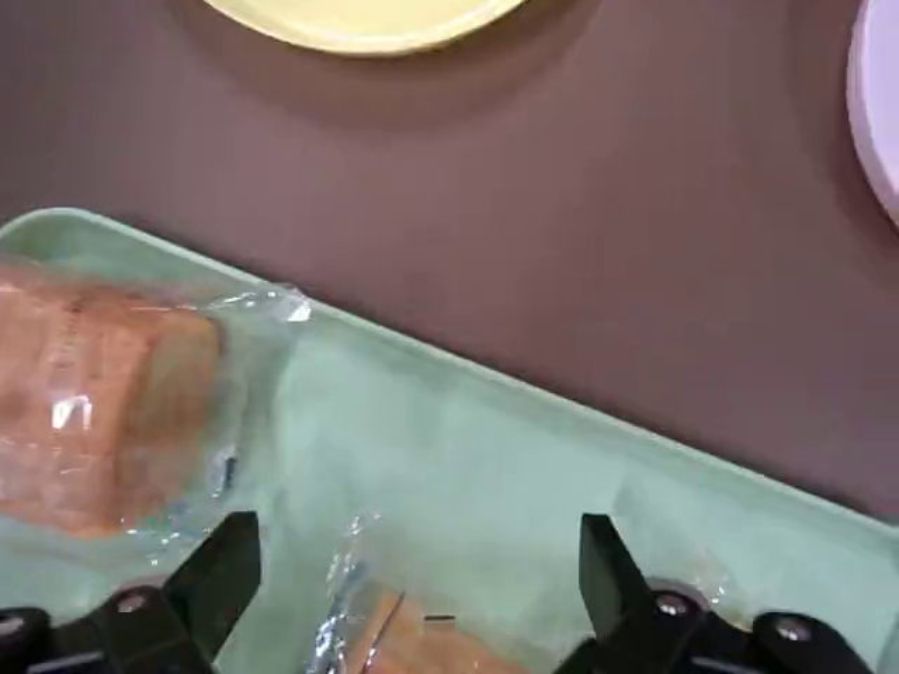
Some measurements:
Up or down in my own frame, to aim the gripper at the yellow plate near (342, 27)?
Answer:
Up.
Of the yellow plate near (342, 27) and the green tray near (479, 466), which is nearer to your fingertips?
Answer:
The green tray.
